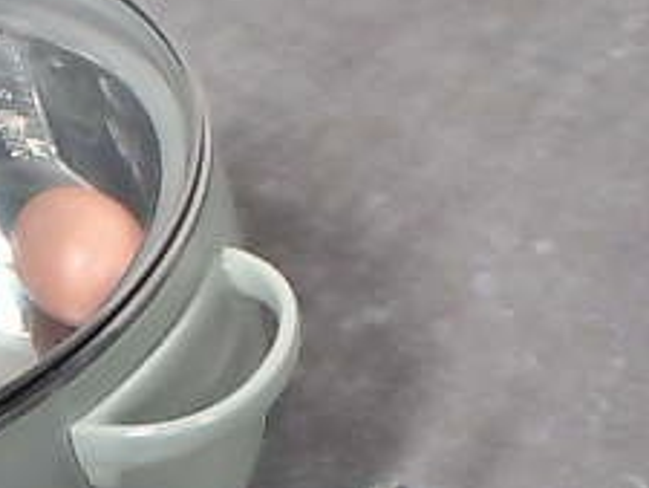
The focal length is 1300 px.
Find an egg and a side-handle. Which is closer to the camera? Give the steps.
Egg: pixel (79, 235), depth: about 42.6 cm
Side-handle: pixel (111, 449), depth: about 31.6 cm
Depths: 31.6 < 42.6
Closer: side-handle
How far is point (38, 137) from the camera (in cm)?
44.6
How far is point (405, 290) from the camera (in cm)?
50.9
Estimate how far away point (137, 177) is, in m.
0.42
